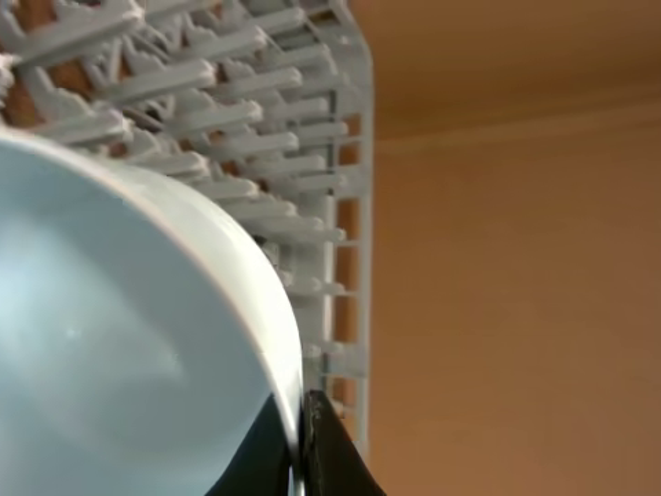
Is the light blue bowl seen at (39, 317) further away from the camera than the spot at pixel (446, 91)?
No
